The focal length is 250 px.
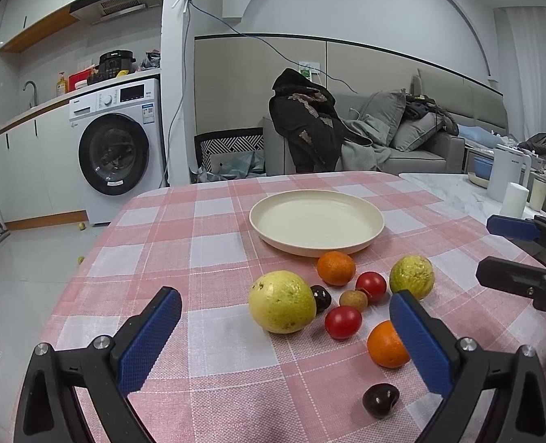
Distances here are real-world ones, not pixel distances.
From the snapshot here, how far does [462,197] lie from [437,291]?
0.763 meters

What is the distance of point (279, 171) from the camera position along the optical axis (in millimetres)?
1445

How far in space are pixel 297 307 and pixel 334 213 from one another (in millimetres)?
261

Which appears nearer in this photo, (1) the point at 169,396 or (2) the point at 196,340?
(1) the point at 169,396

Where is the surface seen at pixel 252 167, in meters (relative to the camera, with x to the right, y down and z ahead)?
(-0.163, -0.429, 1.953)

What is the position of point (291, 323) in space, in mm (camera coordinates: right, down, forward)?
(13, 79, 182)

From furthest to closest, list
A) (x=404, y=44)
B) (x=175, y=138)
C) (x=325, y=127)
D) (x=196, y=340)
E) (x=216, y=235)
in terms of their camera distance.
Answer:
(x=404, y=44), (x=175, y=138), (x=325, y=127), (x=216, y=235), (x=196, y=340)

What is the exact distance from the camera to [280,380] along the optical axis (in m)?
0.162

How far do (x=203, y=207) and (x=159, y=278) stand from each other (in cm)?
21.1

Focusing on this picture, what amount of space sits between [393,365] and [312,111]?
1.192 m

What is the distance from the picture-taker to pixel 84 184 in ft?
4.135

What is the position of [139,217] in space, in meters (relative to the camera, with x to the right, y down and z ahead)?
(-0.253, -0.007, 0.425)

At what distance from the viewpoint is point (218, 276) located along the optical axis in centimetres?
27.9

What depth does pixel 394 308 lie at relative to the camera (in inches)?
3.98

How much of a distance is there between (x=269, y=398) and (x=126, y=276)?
0.744 feet

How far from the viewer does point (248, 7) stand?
146.3 cm

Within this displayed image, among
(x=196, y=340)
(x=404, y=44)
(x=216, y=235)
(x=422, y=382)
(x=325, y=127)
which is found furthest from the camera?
(x=404, y=44)

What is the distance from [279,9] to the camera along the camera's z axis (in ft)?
4.957

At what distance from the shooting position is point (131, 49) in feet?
4.709

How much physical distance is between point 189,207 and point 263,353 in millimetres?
343

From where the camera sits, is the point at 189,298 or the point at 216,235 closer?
the point at 189,298

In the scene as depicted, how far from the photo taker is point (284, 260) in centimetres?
30.5

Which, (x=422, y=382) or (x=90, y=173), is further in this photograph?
(x=90, y=173)
